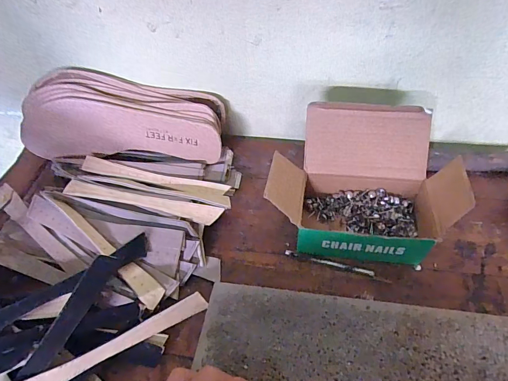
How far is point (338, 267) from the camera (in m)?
0.34
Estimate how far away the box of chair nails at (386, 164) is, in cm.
34.0
